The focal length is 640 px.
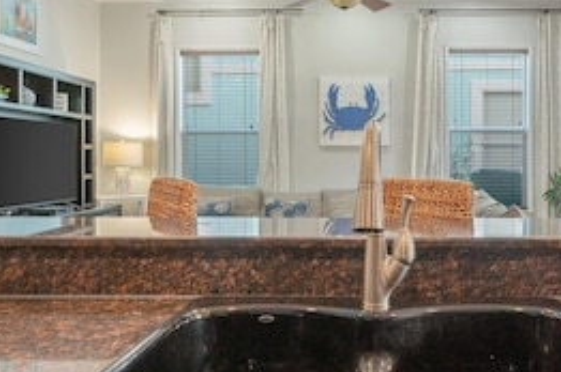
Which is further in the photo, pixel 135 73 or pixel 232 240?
pixel 135 73

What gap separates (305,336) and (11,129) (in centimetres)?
430

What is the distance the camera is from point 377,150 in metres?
1.21

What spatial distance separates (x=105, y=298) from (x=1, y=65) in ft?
12.7

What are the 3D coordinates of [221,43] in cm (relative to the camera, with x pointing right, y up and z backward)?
(-56, 144, -664)

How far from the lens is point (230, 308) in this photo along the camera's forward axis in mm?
1289

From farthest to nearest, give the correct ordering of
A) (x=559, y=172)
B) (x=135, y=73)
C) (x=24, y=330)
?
(x=135, y=73), (x=559, y=172), (x=24, y=330)

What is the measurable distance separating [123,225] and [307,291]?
1.94 ft

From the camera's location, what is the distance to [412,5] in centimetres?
627

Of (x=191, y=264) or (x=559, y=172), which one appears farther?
(x=559, y=172)

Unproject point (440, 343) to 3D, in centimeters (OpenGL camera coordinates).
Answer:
(32, -31, -125)

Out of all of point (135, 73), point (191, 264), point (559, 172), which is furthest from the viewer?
point (135, 73)

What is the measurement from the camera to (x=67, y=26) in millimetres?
6241

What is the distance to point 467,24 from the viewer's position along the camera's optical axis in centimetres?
625

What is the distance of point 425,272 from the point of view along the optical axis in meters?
1.35

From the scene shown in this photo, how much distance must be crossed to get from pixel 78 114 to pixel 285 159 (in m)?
1.93

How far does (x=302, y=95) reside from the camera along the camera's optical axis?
651 cm

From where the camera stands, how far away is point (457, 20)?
6.25 metres

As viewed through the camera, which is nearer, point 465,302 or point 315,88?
point 465,302

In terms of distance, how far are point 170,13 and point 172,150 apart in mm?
1380

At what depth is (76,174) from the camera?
19.7ft

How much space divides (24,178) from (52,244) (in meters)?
3.97

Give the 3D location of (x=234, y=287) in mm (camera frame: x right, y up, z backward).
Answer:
(-91, -219, -1415)
